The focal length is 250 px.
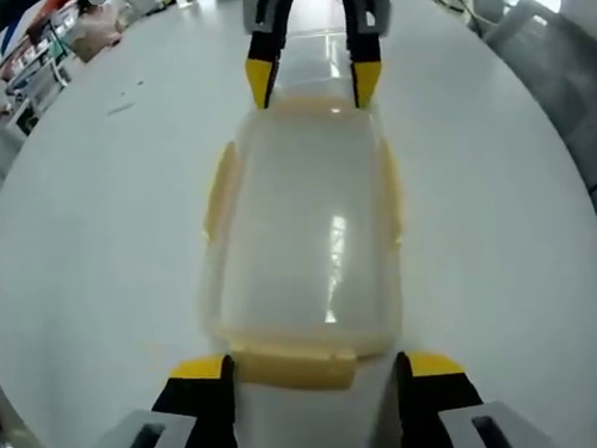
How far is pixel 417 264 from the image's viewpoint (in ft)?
0.44

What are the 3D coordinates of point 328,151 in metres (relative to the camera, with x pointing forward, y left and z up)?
(0.177, -0.021, 0.053)

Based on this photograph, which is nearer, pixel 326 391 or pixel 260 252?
pixel 326 391

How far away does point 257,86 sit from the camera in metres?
0.18

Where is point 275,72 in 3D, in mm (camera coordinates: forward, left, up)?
(170, 20, 116)

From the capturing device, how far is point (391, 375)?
110mm

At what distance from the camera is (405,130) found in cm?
18.3

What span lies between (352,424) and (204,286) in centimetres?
11.5

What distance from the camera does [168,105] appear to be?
0.775ft

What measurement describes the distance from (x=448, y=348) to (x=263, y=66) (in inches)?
8.80

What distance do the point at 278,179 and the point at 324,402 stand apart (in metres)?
0.14

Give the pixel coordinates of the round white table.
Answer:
(84,225)

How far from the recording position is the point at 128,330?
0.437 ft

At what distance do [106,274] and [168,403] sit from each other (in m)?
0.14

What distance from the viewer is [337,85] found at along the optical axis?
21.7 centimetres

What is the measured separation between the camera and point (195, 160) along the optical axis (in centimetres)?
18.9

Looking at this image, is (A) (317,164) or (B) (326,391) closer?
(B) (326,391)

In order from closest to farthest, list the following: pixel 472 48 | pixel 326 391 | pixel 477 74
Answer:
pixel 326 391 → pixel 477 74 → pixel 472 48

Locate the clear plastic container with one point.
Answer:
(305, 229)
